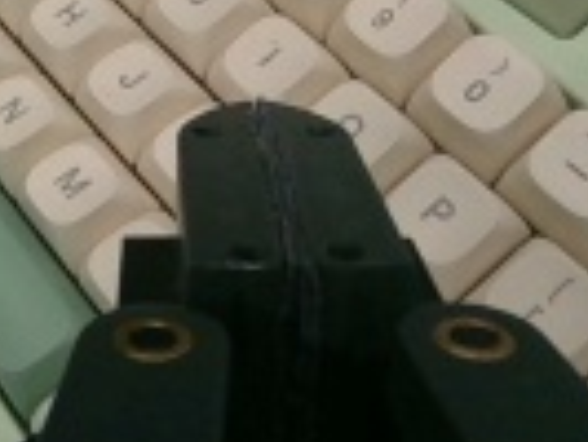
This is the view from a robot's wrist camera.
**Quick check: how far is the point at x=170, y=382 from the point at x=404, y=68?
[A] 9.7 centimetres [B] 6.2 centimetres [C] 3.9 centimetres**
A

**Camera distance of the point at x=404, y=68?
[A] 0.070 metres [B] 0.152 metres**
B

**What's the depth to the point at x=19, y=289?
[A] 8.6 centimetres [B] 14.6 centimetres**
B

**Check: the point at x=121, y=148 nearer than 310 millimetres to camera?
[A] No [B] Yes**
B

